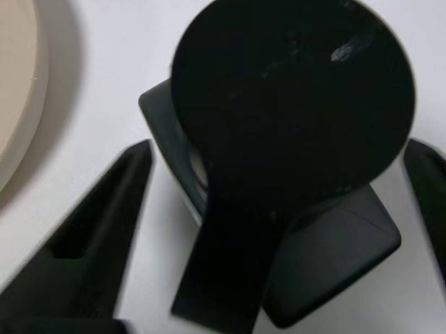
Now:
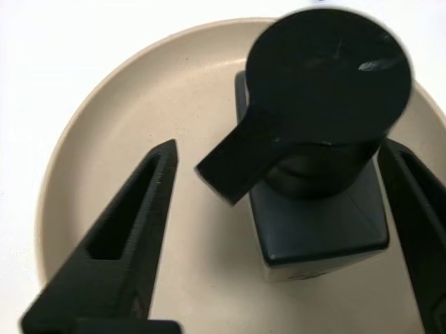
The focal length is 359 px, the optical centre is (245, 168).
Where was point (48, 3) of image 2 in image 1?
out of view
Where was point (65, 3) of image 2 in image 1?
out of view
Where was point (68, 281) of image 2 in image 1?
on the gripper
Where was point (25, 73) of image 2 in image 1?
out of view
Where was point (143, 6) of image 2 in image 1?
out of view
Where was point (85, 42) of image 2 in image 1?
out of view
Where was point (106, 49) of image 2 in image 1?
out of view
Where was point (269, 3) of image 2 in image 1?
out of view
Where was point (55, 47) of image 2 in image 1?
out of view
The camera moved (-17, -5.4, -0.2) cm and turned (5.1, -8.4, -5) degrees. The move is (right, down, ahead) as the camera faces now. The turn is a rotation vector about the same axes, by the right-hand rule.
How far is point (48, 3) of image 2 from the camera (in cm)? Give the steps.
Match in image 1: out of view, so can't triangulate
Estimated depth ~ 28.7 cm
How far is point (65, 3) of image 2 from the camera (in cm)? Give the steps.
Match in image 1: out of view, so can't triangulate
Estimated depth ~ 28.7 cm
